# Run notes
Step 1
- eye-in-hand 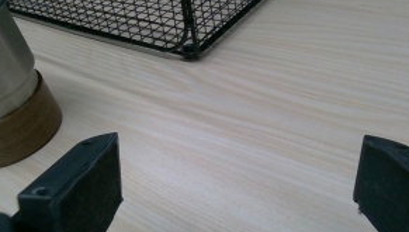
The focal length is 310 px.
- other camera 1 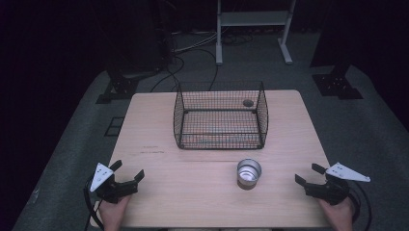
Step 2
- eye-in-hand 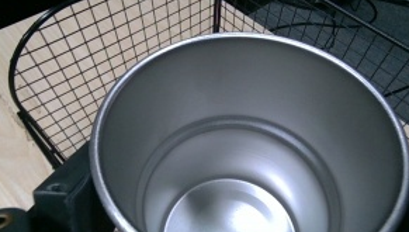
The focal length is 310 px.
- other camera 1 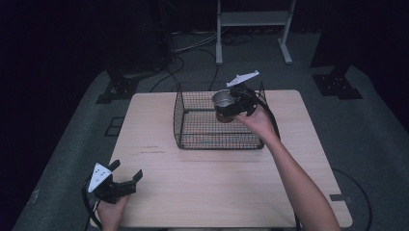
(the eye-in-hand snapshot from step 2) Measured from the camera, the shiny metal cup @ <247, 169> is 116 mm away.
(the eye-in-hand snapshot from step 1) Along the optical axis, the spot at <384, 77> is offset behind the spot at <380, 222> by 137 mm.
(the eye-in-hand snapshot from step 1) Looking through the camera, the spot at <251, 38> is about 276 mm away.
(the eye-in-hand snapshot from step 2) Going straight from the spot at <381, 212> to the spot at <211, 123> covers 58 mm.
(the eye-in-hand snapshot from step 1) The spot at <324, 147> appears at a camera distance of 176 mm.
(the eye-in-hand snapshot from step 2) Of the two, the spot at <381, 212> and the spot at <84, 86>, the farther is the spot at <84, 86>.
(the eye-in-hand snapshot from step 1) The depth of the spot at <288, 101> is 208 mm.
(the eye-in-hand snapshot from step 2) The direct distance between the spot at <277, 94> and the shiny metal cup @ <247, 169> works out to 34 mm.
